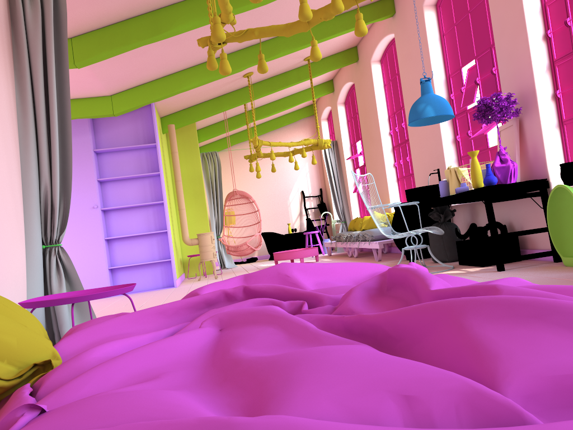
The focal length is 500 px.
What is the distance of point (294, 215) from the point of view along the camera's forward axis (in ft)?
45.3

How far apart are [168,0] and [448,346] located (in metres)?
5.24

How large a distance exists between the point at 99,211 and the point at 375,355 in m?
7.67

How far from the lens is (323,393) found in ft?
2.28

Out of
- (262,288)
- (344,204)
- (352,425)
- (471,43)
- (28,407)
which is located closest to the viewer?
(352,425)

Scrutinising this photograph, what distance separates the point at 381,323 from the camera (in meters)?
1.04

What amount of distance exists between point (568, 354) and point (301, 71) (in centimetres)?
940

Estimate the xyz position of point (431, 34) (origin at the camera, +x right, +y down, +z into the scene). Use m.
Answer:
(2.03, -2.60, 6.94)

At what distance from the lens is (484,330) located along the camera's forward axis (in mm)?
858

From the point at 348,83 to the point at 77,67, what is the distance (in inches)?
266

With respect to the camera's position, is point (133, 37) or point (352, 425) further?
point (133, 37)

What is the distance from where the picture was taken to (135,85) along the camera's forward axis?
7179mm

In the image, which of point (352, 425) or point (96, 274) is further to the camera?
point (96, 274)

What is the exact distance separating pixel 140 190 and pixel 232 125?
389 cm

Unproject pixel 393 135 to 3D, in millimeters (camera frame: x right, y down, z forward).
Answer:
(1970, -1569, 9169)

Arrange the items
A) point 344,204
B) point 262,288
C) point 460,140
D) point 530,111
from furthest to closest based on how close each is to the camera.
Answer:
point 344,204 > point 460,140 > point 530,111 > point 262,288

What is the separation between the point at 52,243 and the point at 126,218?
480 centimetres

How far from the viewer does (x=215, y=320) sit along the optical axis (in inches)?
51.0

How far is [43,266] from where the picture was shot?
3.42 meters

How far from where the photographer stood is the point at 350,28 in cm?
773

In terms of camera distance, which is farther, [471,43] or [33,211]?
[471,43]

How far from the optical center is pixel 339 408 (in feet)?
2.23

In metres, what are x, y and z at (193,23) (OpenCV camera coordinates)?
(-1.00, -2.13, 5.38)
